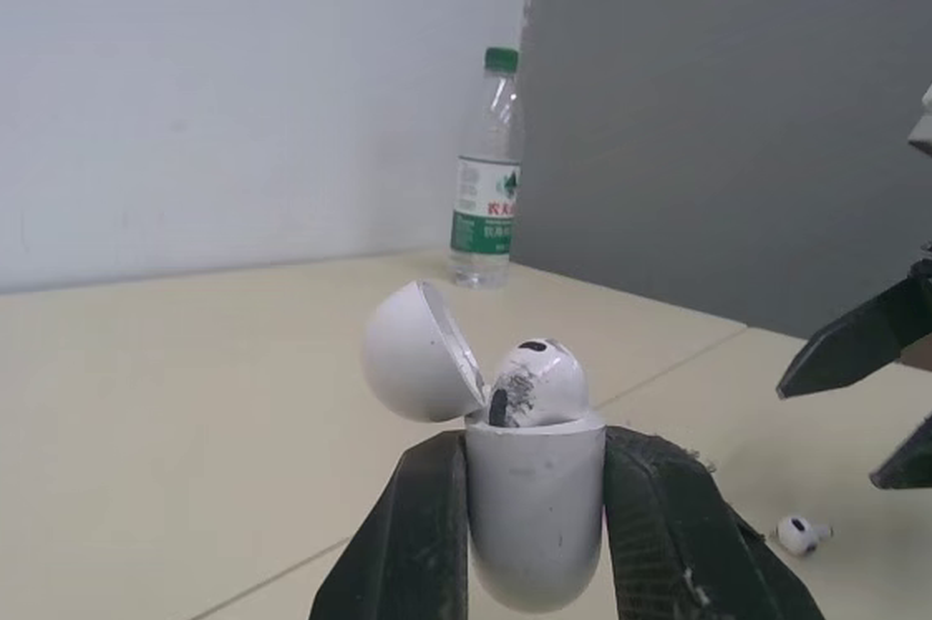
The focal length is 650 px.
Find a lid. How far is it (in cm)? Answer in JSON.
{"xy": [422, 372], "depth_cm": 9.0}
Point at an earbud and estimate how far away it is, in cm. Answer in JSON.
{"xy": [801, 537], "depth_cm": 27.5}
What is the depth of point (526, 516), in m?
0.09
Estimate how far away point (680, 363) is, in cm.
51.2
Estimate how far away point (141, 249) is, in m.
0.57
